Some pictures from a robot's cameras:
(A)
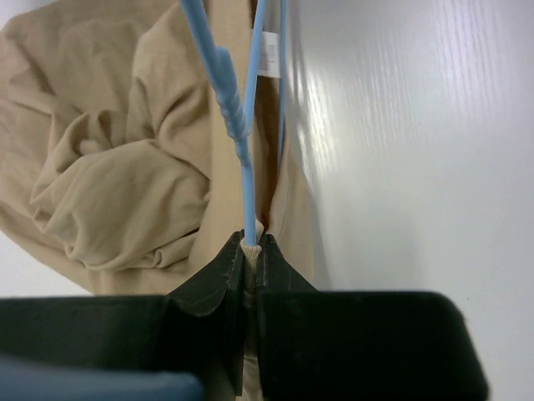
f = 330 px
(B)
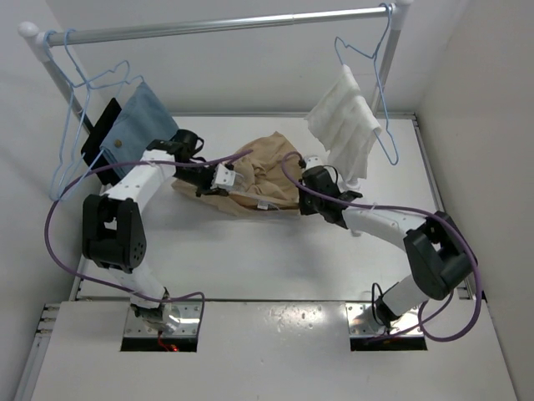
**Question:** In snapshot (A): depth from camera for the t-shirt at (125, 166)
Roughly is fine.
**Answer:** 9 inches

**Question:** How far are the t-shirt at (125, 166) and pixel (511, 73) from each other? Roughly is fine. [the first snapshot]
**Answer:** 11 inches

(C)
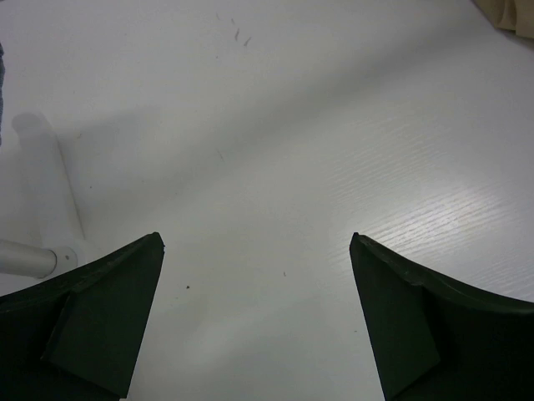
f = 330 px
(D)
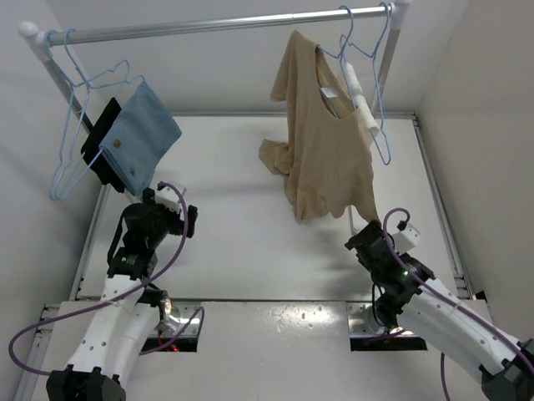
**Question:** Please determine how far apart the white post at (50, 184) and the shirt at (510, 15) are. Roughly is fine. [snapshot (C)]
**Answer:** 19 inches

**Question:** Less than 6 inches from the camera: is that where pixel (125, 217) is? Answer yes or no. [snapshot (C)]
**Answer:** no

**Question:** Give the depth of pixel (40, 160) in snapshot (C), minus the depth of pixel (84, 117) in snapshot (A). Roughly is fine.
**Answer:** 3 inches

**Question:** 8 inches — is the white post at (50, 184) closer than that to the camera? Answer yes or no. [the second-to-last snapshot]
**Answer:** no

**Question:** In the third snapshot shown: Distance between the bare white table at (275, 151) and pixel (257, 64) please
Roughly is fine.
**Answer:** 4 inches

